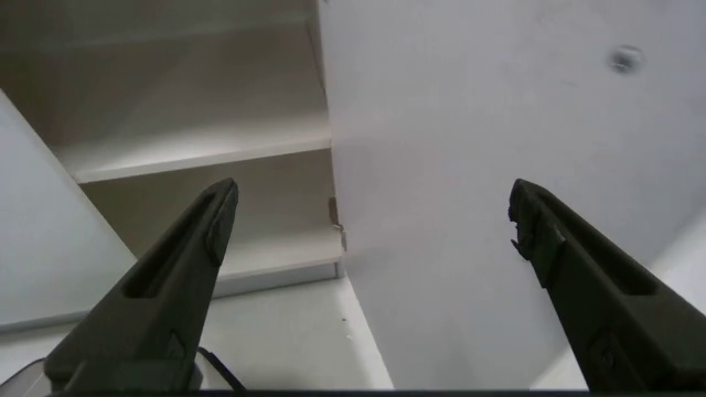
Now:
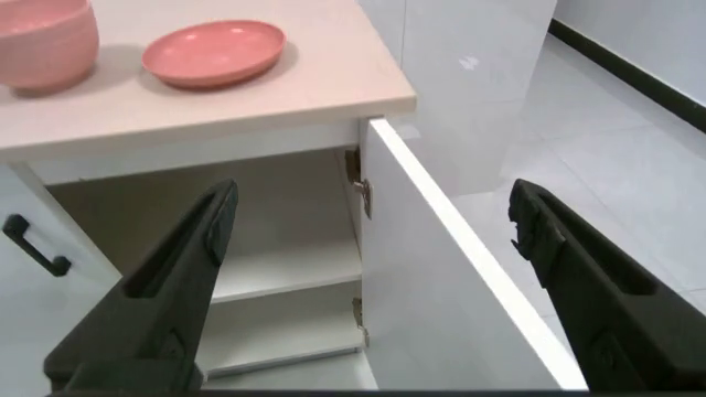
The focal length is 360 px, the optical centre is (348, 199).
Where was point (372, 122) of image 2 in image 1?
out of view
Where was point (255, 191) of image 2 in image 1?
[214, 73]
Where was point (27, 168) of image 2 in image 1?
out of view
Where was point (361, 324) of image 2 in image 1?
[338, 227]
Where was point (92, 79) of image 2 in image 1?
out of view
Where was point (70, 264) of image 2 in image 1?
out of view
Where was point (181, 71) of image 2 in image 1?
out of view
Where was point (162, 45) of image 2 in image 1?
out of view
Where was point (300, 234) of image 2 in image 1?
[261, 105]
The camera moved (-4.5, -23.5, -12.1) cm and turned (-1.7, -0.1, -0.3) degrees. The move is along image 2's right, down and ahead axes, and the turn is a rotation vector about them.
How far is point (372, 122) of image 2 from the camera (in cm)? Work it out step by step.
Same point in image 1: out of view, so can't triangulate
Depth by eye: about 36.1 cm
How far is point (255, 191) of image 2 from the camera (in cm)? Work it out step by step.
Same point in image 1: (214, 73)
Lens distortion: small
Without the rotation = (214, 73) rotated by (1.7, 0.1, 0.3) degrees = (214, 60)
Parallax in y = 60 - 191 = -131 px
Pixels from centre = 60 - 199 = -139 px
Depth = (focal length * move down - pixels from centre * move ahead) / parallax = (360 * (-23.5) - (-139) * (-12.1)) / (-131) = (-8460 - 1681.9) / (-131) = -10141.9 / (-131) = 77.4 cm
